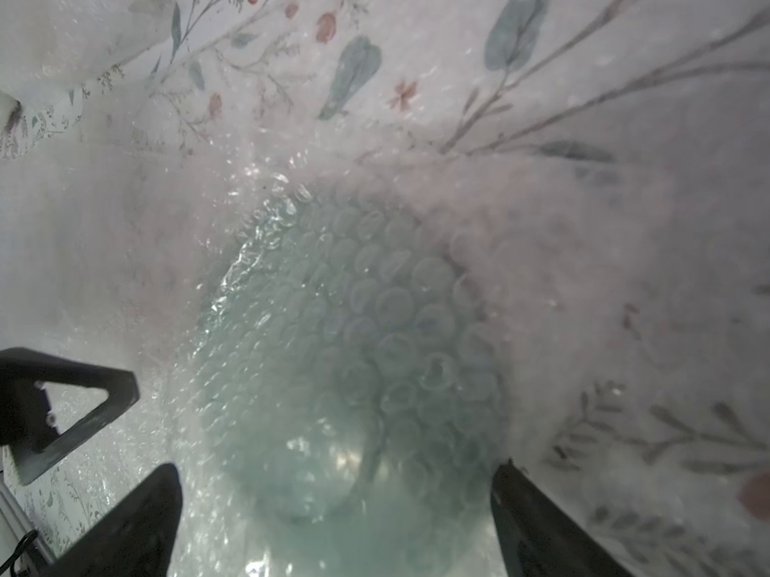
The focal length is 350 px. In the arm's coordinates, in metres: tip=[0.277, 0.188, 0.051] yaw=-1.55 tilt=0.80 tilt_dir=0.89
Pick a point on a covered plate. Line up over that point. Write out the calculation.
Covered plate: at (355, 360)
Spot straight below the gripper: (407, 441)
Error right in the picture ≈ -0.022 m
Error up in the picture ≈ 0.024 m
Picture right, in the arm's axes = (cos(yaw), sin(yaw)) = (cos(-1.55), sin(-1.55)) = (0.021, -1.000)
Picture up, in the arm's axes = (-sin(yaw), cos(yaw)) = (1.000, 0.021)
Move = error right · picture right + error up · picture up = -0.022 · (0.021, -1.000) + 0.024 · (1.000, 0.021) = (0.024, 0.023) m
New position = tip + move = (0.277, 0.188) + (0.024, 0.023) = (0.301, 0.211) m
Distance to move = √(0.024² + 0.023²) = 0.033 m
Lined up to begin with (within 0.02 m)? 0.033 ≥ 0.02, so no
